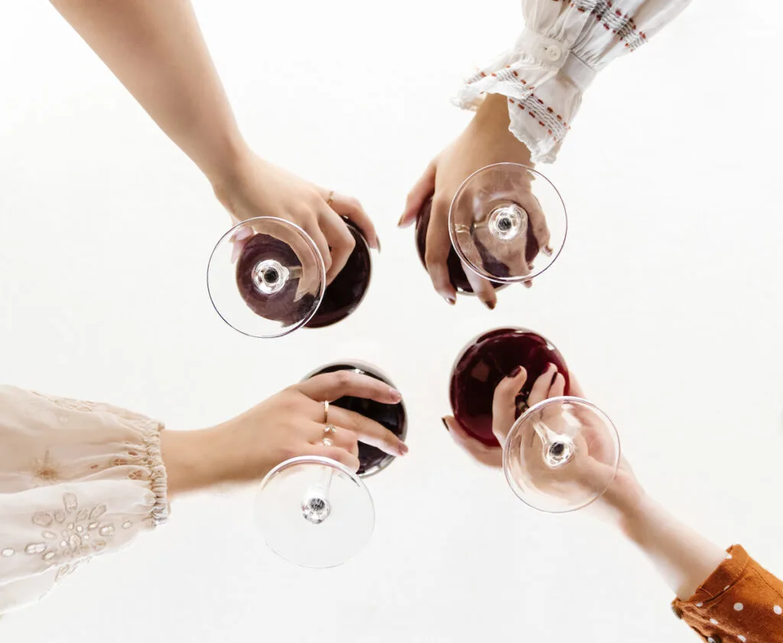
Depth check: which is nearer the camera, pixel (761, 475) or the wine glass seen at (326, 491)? the wine glass seen at (326, 491)
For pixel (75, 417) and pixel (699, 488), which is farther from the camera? pixel (699, 488)
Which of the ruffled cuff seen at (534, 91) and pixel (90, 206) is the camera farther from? pixel (90, 206)
